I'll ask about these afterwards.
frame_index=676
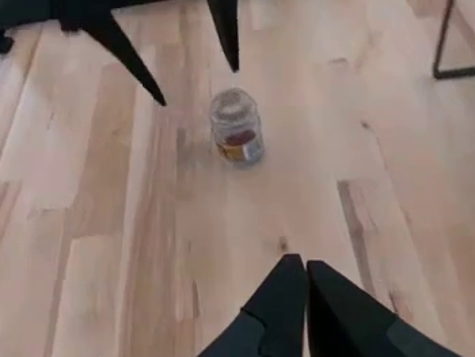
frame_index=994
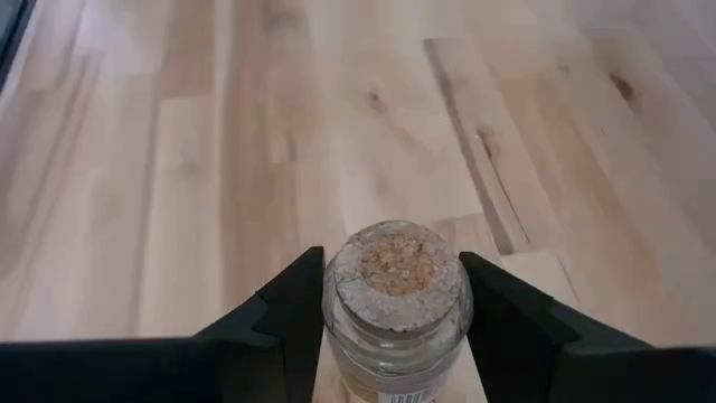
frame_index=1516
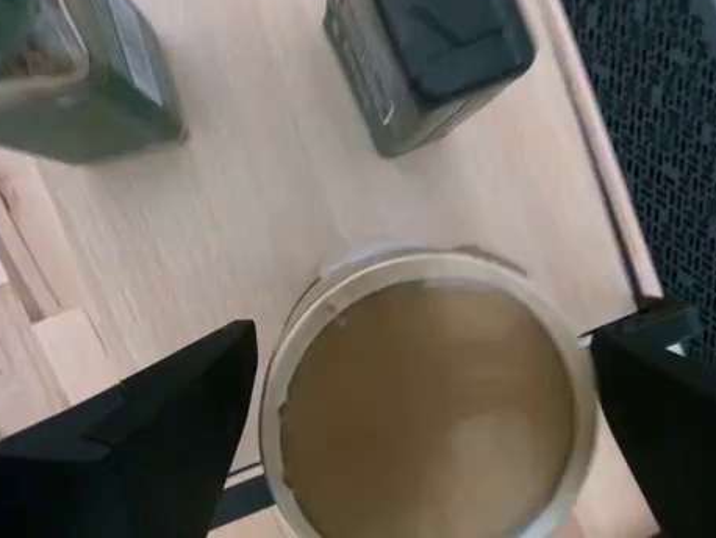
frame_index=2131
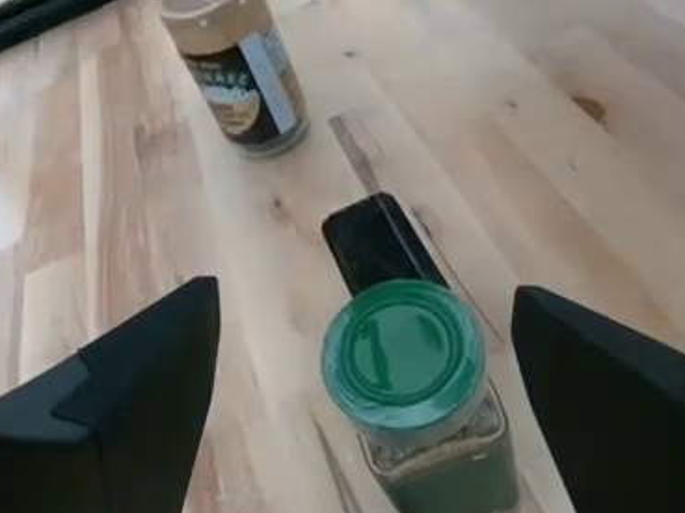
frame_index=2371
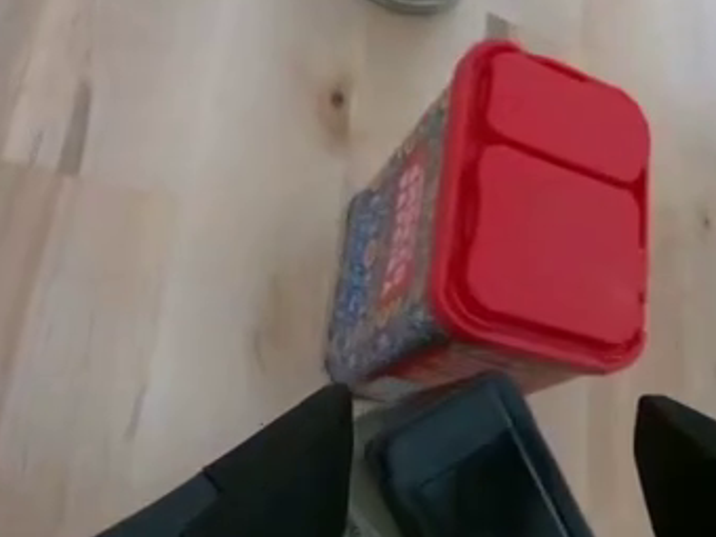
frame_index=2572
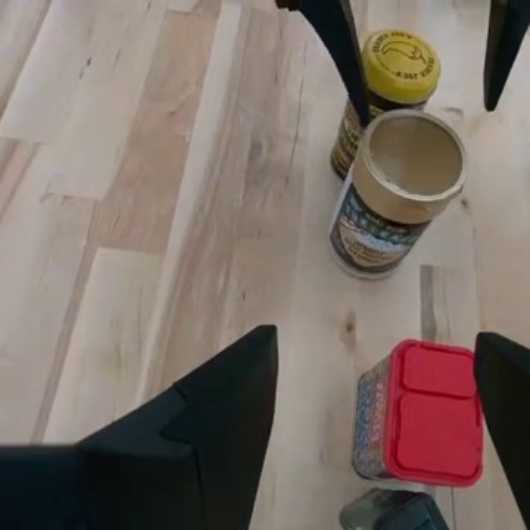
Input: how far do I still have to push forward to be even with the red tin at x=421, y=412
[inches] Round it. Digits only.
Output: 4
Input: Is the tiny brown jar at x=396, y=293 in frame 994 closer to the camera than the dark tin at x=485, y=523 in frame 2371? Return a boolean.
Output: true
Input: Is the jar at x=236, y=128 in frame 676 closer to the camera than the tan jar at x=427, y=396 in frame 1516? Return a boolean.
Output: false
